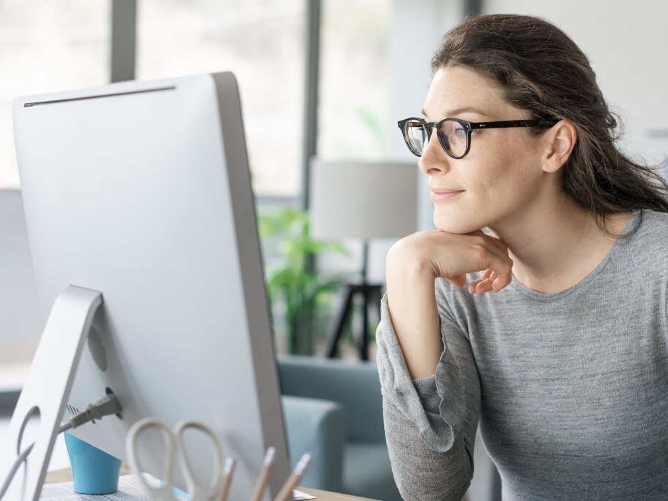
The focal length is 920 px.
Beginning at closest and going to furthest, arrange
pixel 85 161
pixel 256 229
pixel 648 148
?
pixel 256 229 < pixel 85 161 < pixel 648 148

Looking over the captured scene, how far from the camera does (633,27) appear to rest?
510cm

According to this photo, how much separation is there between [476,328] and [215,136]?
0.84 metres

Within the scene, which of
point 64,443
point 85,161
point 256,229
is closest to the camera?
point 256,229

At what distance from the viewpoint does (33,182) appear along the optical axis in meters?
1.02

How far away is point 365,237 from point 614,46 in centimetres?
236

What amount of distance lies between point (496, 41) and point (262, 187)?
4.01 metres

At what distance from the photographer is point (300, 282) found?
5.04m

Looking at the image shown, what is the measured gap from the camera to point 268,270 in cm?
509

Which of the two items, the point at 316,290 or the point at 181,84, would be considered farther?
the point at 316,290

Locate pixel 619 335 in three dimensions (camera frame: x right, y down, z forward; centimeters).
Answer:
(41, 12, 132)

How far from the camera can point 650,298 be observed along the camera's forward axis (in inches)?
50.8

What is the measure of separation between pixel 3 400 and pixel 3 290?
21.3 inches

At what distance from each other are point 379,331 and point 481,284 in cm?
18

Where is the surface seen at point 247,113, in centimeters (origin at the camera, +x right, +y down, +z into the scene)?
(-48, -77, 518)

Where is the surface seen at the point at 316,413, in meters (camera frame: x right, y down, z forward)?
(-0.04, 0.43, 2.41)

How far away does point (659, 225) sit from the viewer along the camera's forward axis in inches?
52.5

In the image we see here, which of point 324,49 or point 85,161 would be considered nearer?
point 85,161

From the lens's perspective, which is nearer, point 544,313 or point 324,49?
point 544,313

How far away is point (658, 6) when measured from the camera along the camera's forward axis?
5.01 metres

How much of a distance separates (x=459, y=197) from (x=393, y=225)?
7.84 feet

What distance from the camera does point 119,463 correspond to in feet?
4.04

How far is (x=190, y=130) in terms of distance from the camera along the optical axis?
2.41ft
